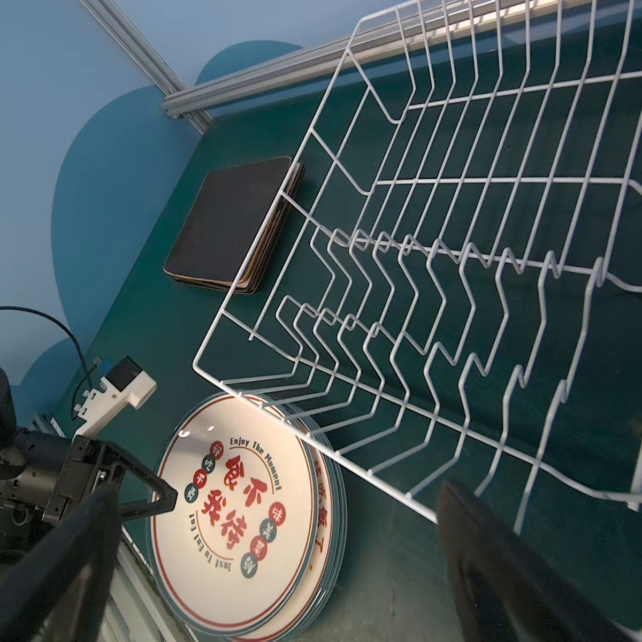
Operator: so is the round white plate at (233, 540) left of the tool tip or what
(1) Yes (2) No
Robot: 1
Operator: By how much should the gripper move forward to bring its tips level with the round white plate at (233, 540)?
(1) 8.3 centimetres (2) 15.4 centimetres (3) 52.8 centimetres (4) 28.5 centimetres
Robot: 2
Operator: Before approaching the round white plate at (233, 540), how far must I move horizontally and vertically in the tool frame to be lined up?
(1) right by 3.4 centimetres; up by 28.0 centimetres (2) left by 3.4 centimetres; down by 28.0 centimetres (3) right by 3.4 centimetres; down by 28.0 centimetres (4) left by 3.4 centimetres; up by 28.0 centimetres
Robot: 2
